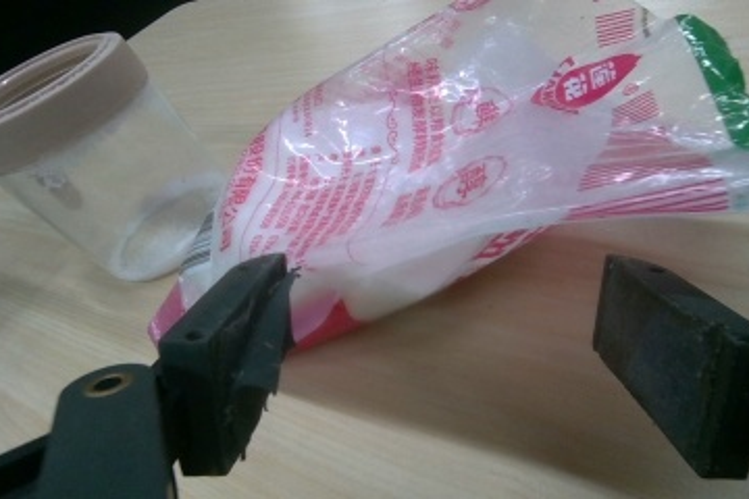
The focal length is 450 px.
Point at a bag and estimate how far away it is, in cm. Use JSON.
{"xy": [460, 177], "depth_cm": 11.9}
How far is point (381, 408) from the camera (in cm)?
14.5
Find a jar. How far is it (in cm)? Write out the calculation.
Location: (86, 146)
Endpoints: (35, 211), (145, 67)
Apparent size = √((145 − 35)² + (211 − 67)²) = 181 px
Actual size ≈ 7.8 cm
Distance from the camera = focal length × actual size ÷ apparent size = 450 × 7.8 ÷ 181 = 19.4 cm
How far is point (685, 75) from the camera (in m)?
0.115
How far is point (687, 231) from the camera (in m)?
0.153
